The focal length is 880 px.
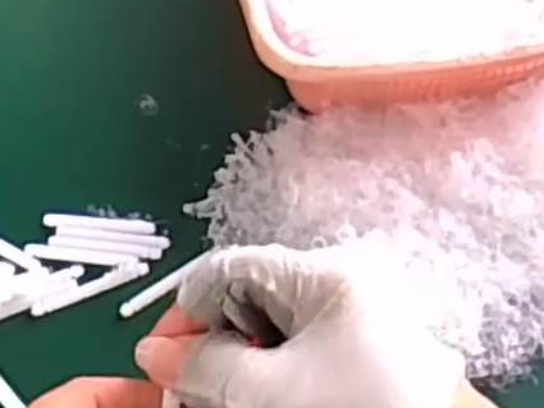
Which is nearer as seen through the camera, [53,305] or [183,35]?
[53,305]

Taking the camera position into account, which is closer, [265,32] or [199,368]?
[199,368]

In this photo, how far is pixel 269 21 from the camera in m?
0.464

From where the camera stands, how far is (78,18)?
578 mm

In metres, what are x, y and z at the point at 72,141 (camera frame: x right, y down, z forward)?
(-0.115, -0.036, 0.507)

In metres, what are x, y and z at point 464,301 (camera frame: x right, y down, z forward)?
(0.090, 0.045, 0.417)

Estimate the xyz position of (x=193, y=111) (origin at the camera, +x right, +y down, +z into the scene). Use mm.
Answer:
(-45, -54, 509)

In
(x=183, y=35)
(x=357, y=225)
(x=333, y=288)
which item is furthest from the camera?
(x=183, y=35)

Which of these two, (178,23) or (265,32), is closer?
(265,32)

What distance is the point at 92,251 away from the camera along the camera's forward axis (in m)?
0.457

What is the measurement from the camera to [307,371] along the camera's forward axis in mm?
297

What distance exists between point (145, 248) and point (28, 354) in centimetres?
7.5

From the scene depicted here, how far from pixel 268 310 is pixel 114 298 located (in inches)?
6.13

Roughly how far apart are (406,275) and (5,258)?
0.204 meters

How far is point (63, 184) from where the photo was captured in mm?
484

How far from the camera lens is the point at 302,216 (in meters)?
0.438

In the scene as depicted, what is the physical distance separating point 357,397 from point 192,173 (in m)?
0.217

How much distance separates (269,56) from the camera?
44.1 cm

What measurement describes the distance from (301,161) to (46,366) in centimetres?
15.8

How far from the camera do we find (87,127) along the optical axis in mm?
513

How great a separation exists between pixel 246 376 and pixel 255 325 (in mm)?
19

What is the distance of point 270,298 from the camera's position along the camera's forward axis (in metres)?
0.308

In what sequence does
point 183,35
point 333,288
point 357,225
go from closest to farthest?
point 333,288 < point 357,225 < point 183,35
